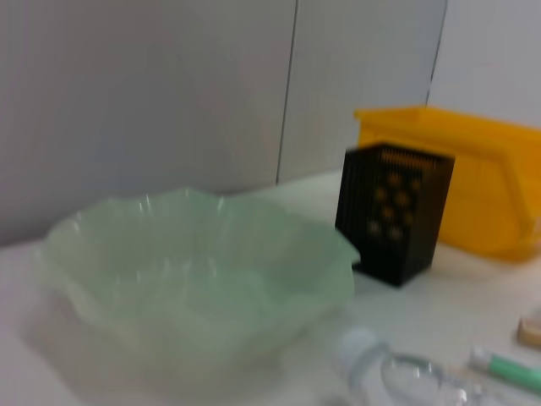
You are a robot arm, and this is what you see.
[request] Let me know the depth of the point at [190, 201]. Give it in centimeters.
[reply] 45.3 centimetres
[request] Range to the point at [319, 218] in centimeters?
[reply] 59.5 centimetres
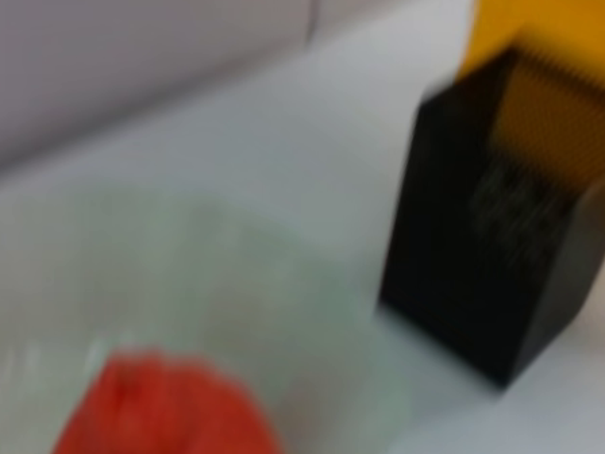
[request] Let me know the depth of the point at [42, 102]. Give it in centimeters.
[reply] 44.0 centimetres
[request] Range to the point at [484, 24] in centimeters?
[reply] 44.9 centimetres
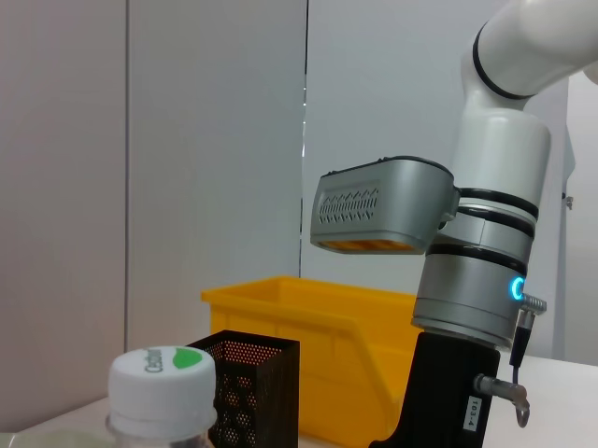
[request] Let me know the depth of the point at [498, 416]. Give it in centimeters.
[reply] 58.8 centimetres
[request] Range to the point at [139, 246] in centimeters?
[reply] 64.9 centimetres
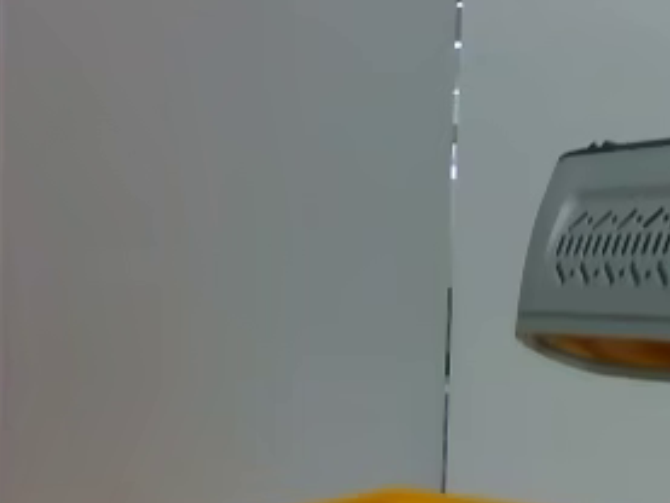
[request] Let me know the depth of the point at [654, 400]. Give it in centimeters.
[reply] 91.3 centimetres
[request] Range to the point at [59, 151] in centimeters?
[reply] 67.3 centimetres
